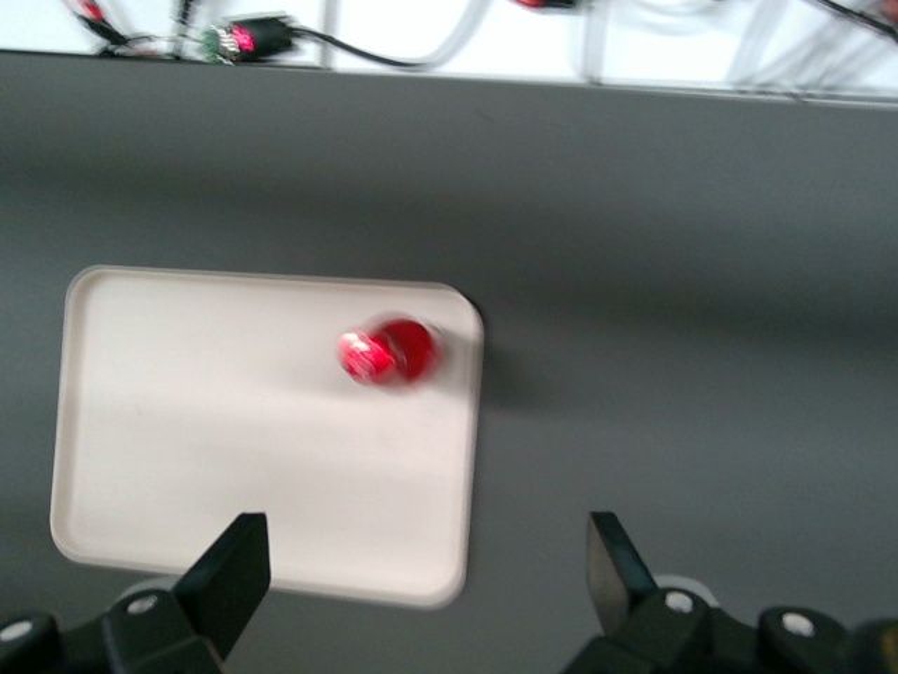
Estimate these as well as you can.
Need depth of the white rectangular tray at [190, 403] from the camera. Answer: 0.491 m
